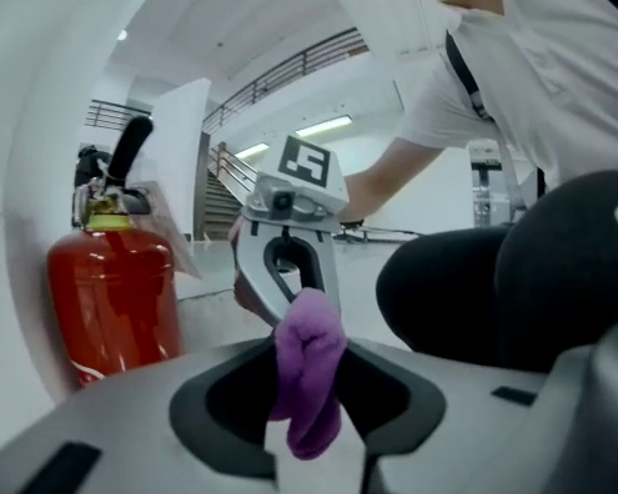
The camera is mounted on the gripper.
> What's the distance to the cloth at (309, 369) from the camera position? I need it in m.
0.09 m
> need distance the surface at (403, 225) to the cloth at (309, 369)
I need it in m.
3.61 m
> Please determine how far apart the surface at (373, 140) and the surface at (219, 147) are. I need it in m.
3.29 m
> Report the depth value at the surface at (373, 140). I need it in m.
3.23 m
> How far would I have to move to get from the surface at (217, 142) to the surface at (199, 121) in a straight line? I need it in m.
2.31 m
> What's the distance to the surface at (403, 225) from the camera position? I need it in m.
3.23 m
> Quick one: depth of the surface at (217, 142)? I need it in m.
3.74 m
